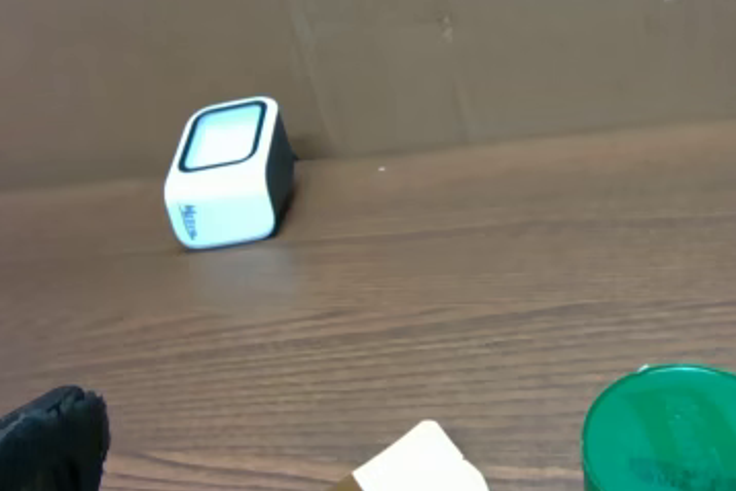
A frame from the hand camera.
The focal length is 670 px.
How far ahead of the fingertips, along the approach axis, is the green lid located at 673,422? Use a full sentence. The approach depth from the fingertips to the green lid located at 673,422 is about 0.086m.
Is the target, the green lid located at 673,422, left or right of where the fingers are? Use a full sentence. With the gripper as reference, the green lid located at 673,422 sits to the right.
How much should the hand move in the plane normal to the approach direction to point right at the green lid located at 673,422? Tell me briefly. Go 0.070m right and 0.084m down.
